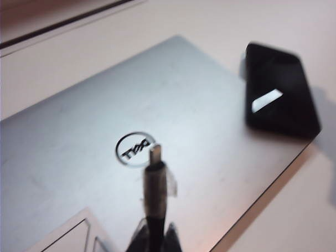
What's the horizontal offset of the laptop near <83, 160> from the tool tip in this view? 83 mm left.
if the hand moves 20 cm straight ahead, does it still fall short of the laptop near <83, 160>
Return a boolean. False
